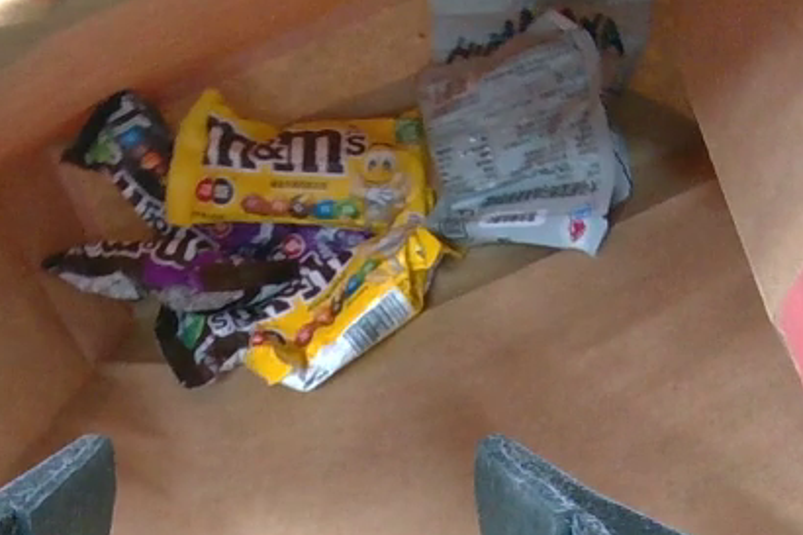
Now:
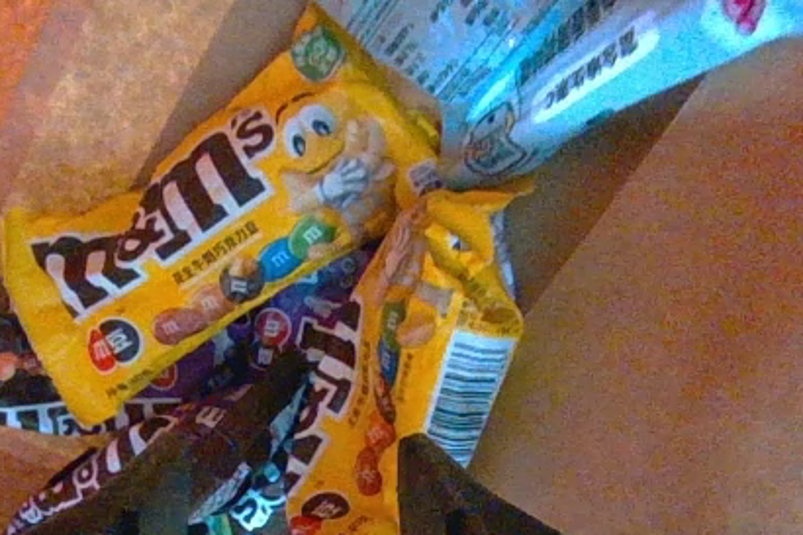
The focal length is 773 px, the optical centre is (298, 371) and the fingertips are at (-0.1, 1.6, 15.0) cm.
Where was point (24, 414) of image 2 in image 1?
[136, 192]
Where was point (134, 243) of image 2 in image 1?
[264, 152]
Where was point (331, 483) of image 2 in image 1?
[283, 329]
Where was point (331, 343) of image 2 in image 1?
[321, 268]
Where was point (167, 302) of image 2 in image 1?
[259, 190]
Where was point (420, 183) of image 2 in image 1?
[410, 222]
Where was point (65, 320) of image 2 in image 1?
[197, 162]
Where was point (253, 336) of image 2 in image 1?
[280, 243]
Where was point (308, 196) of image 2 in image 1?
[358, 190]
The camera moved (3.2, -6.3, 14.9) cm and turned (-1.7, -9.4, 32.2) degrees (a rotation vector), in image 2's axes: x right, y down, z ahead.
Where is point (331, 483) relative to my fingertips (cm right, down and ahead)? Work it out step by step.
Same point in image 1: (283, 329)
Lens distortion: small
With the camera's turn undone = (283, 329) rotated by (1.7, 9.4, -32.2) degrees = (377, 286)
Shift in y = 286 - 483 = -197 px
Pixels from centre = 286 - 371 = -85 px
Depth = (focal length * move down - pixels from centre * move ahead) / shift = (773 * (-6.3) - (-85) * 14.9) / (-197) = (-4869.9 - (-1266.5)) / (-197) = -3603.4 / (-197) = 18.3 cm
Right of the camera = (x - centre x) * depth / focal length = (331 - 298) * 18.3 / 773 = 0.8 cm
Down from the camera = (y - centre y) * depth / focal length = (483 - 371) * 18.3 / 773 = 2.7 cm
From the fingertips = (right, down, depth) - fingertips = (0.8, 2.7, 18.3) - (-0.1, 1.6, 15.0) = (0.9, 1.1, 3.3) cm
Between the fingers? no
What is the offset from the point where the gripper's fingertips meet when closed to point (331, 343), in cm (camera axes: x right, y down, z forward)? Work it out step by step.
Same point in image 1: (321, 268)
Lens distortion: small
With the camera's turn undone = (321, 268) rotated by (1.7, 9.4, -32.2) degrees = (377, 213)
Shift in y = 213 - 343 = -130 px
Pixels from centre = 213 - 371 = -158 px
Depth = (focal length * move down - pixels from centre * move ahead) / shift = (773 * (-6.3) - (-158) * 14.9) / (-130) = (-4869.9 - (-2354.2)) / (-130) = -2515.7 / (-130) = 19.4 cm
Right of the camera = (x - centre x) * depth / focal length = (331 - 298) * 19.4 / 773 = 0.8 cm
Down from the camera = (y - centre y) * depth / focal length = (343 - 371) * 19.4 / 773 = -0.7 cm
From the fingertips = (right, down, depth) - fingertips = (0.8, -0.7, 19.4) - (-0.1, 1.6, 15.0) = (0.9, -2.3, 4.4) cm
Between the fingers? no
